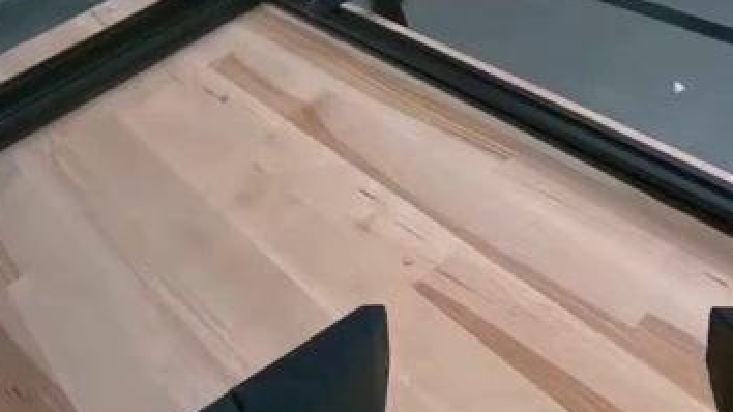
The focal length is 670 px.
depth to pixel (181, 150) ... 56.5 cm
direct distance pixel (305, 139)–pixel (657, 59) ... 171.8 cm
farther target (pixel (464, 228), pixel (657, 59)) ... pixel (657, 59)
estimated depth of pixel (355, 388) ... 8.8 cm
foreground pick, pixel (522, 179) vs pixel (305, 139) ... pixel (522, 179)
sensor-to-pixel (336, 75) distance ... 58.0 cm
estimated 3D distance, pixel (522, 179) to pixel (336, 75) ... 21.4 cm
